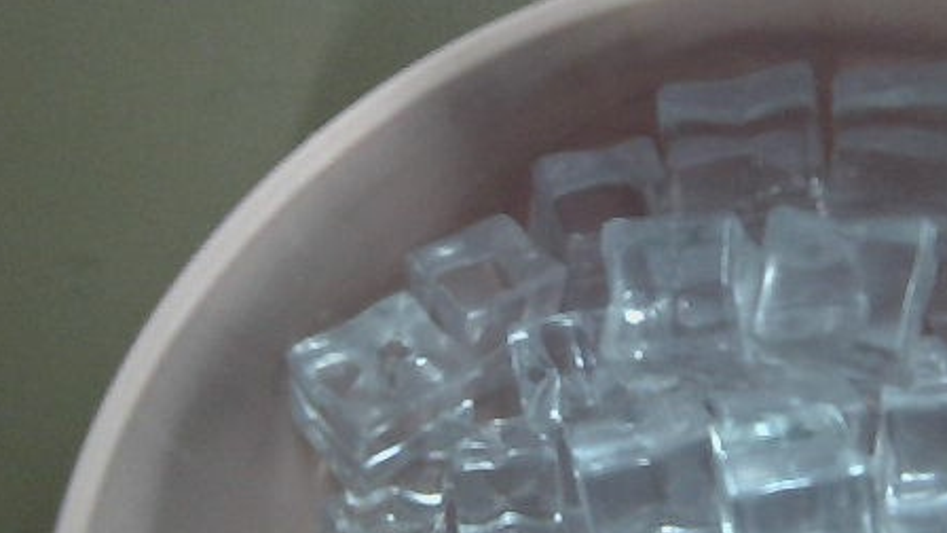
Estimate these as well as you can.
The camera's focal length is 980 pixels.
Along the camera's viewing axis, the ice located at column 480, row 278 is 0.169 meters out.
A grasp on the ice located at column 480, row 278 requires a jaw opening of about 0.021 meters.
